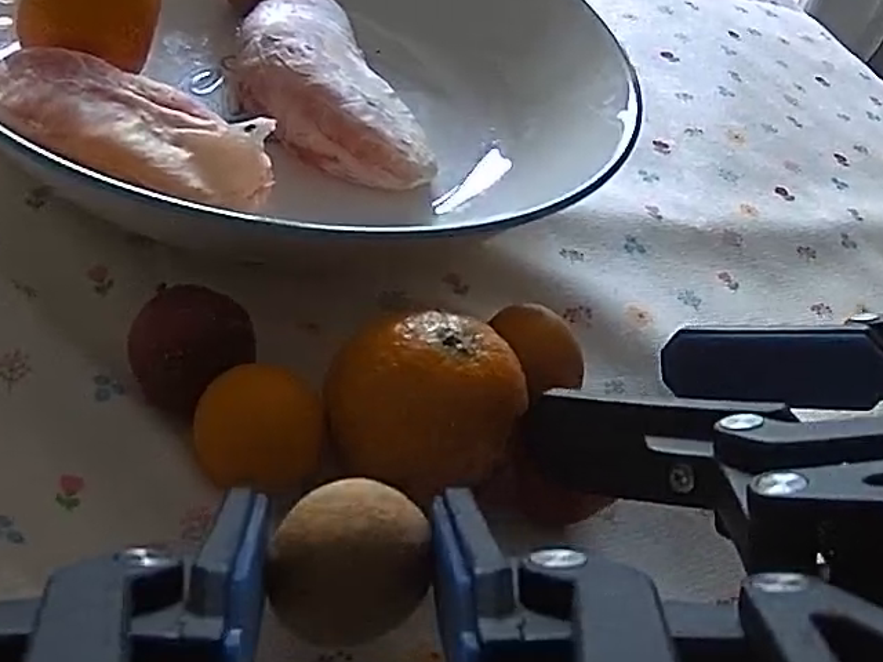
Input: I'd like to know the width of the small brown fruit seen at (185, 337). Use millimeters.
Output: 26 mm
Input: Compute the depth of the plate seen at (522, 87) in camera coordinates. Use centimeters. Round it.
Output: 31 cm
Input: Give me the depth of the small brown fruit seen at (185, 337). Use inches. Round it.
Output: 8 in
